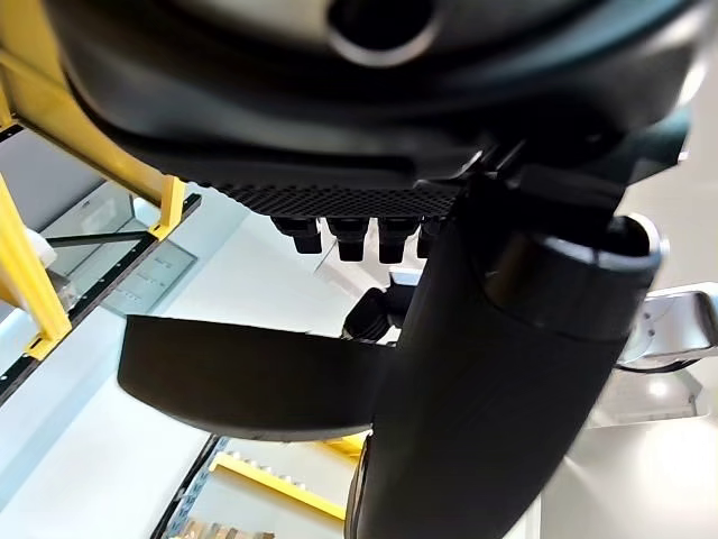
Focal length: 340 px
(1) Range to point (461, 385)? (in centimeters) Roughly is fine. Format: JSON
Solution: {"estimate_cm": 7}
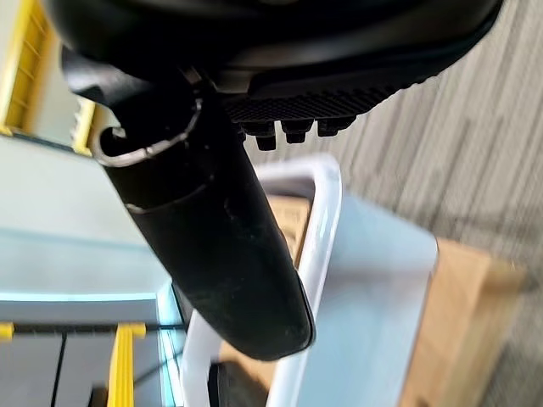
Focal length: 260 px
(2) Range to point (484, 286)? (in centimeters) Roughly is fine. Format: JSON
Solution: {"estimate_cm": 39}
